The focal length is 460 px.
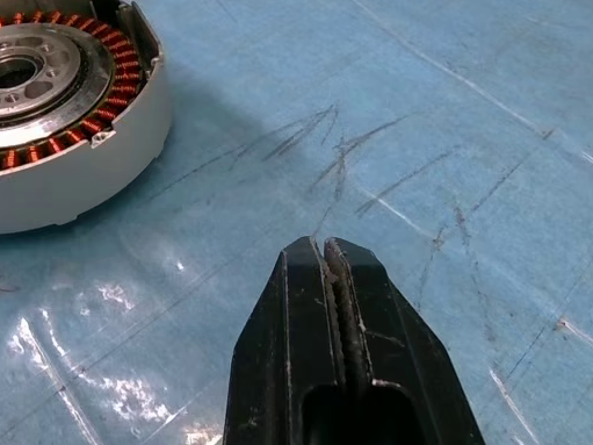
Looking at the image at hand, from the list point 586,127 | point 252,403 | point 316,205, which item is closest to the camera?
point 252,403

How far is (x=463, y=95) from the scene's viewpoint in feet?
0.592

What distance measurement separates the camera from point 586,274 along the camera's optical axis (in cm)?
13.9

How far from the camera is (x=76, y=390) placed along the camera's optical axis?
110 millimetres

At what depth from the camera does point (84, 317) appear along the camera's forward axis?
0.121m

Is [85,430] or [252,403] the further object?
[85,430]

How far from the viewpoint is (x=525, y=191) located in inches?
6.13

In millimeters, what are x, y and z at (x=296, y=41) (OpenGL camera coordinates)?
(0, 78, -195)

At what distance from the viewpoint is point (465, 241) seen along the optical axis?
144 mm

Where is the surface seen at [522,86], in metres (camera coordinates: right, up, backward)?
(0.089, 0.054, -0.184)

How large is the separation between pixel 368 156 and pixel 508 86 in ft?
0.233

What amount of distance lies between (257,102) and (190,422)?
11.2 cm

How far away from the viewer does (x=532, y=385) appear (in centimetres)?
12.1

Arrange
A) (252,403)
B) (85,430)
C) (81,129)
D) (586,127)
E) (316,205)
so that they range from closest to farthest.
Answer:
(252,403), (85,430), (81,129), (316,205), (586,127)

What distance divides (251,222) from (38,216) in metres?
0.060

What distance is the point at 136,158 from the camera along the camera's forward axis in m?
0.131

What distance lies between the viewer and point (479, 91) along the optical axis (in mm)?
182

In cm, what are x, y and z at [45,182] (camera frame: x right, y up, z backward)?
(-6.4, 1.0, -11.3)

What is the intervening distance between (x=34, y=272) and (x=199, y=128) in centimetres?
7.2

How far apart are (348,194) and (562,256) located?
0.216 feet

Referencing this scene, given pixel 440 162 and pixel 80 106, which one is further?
pixel 440 162

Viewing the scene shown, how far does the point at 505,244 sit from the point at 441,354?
0.087 m
